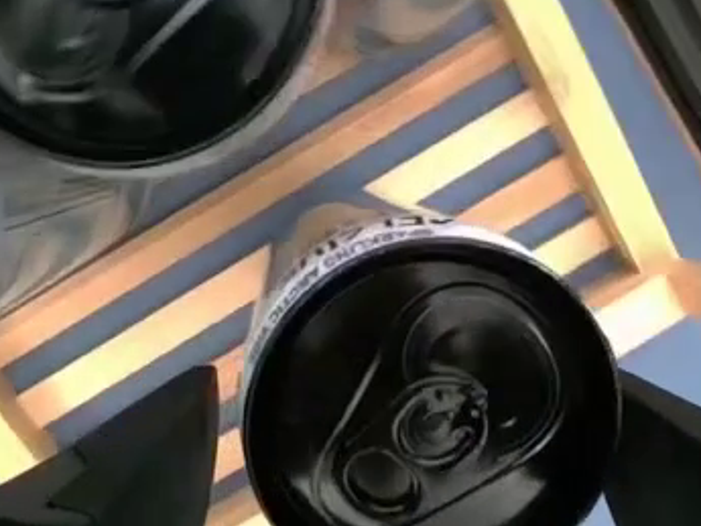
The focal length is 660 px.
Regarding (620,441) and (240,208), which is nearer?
(620,441)

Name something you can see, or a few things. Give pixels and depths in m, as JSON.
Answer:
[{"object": "black-topped can", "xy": [427, 415], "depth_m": 0.091}]

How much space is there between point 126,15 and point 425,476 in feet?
0.24

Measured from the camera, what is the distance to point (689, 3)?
22.8 cm

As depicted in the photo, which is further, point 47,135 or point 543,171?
point 543,171

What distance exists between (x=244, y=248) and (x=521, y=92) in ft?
0.37

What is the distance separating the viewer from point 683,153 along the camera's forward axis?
243mm

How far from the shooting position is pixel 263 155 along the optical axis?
231 mm

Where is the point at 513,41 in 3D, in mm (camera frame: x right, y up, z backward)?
(56, 76, -229)

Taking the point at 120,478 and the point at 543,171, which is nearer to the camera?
the point at 120,478

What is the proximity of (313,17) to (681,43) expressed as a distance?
7.71 inches

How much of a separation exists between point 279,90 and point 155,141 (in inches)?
0.67

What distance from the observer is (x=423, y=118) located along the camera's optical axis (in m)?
0.23

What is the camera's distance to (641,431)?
0.287 ft

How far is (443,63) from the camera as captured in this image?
0.23m

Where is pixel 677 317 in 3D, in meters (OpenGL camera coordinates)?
(0.112, -0.019, -0.224)

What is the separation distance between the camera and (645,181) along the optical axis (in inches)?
9.62

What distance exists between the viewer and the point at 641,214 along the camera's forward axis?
0.23 m
